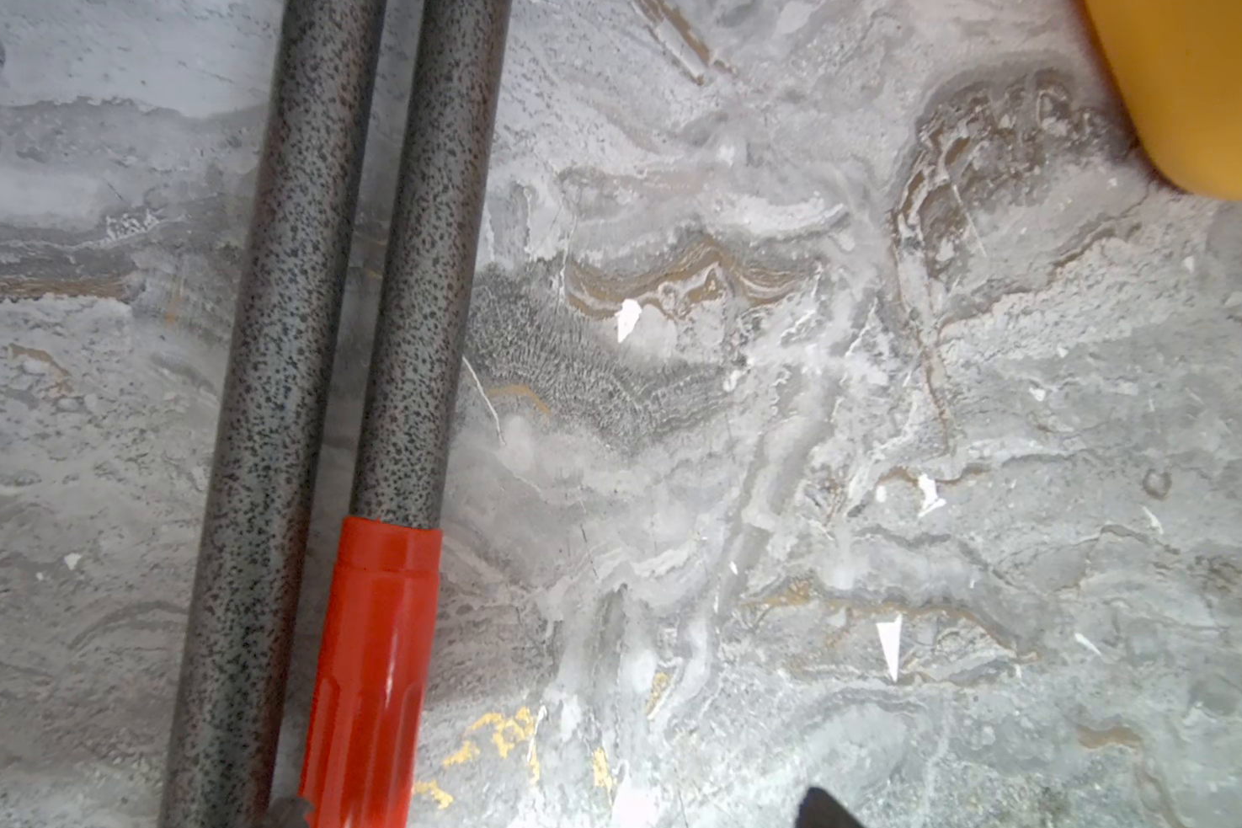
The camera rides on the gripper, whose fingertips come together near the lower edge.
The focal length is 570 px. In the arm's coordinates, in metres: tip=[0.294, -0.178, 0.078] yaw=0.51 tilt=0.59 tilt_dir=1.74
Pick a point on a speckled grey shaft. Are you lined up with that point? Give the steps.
Speckled grey shaft: pixel (400, 471)
Going straight down, the gripper lands at: (503, 706)
Error right in the picture ≈ -0.028 m
Error up in the picture ≈ 0.058 m
Picture right, in the arm's axes = (cos(yaw), sin(yaw)) = (cos(0.51), sin(0.51)) = (0.873, 0.488)
Picture up, in the arm's axes = (-sin(yaw), cos(yaw)) = (-0.488, 0.873)
Move = error right × picture right + error up × picture up = -0.028 × (0.873, 0.488) + 0.058 × (-0.488, 0.873) = (-0.053, 0.037) m
Target = tip + move = (0.294, -0.178) + (-0.053, 0.037) = (0.241, -0.141) m
Length of the move = √((-0.053)² + 0.037²) = 0.065 m
Lined up (within 0.02 m)? 0.065 ≥ 0.02, so no
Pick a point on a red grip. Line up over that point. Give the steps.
Red grip: pixel (383, 590)
Going straight down, the gripper lands at: (503, 706)
Error right in the picture ≈ -0.031 m
Error up in the picture ≈ 0.032 m
Picture right, in the arm's axes = (cos(yaw), sin(yaw)) = (cos(0.51), sin(0.51)) = (0.873, 0.488)
Picture up, in the arm's axes = (-sin(yaw), cos(yaw)) = (-0.488, 0.873)
Move = error right × picture right + error up × picture up = -0.031 × (0.873, 0.488) + 0.032 × (-0.488, 0.873) = (-0.043, 0.013) m
Target = tip + move = (0.294, -0.178) + (-0.043, 0.013) = (0.251, -0.165) m
Length of the move = √((-0.043)² + 0.013²) = 0.045 m
Lined up before moving (within 0.02 m)? 0.045 ≥ 0.02, so no
